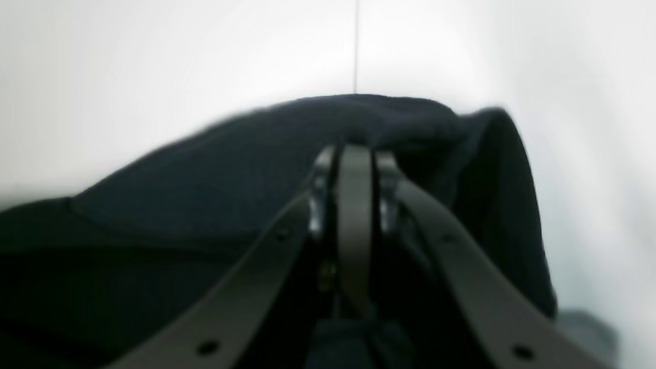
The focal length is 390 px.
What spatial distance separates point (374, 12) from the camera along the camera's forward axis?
23.2 cm

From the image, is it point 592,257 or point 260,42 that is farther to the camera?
point 260,42

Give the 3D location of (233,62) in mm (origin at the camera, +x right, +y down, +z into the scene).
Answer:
(-58, -75, 257)

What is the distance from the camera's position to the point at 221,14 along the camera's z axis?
26.3cm

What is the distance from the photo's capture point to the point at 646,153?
177 mm

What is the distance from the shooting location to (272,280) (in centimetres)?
7.4

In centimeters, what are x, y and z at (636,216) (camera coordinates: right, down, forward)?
(14.8, 1.5, 17.4)

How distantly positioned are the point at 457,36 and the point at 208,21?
0.513 feet

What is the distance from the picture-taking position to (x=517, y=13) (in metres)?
0.205

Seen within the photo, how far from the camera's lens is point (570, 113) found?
0.191m

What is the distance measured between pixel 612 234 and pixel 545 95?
0.076 meters

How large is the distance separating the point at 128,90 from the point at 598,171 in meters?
0.293

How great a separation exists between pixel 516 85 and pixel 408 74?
0.189 ft

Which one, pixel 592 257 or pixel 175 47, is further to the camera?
pixel 175 47

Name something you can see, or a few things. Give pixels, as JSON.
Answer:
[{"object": "cloth", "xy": [190, 196]}]

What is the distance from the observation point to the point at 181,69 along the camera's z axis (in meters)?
0.270

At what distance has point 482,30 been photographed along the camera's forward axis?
0.210 m
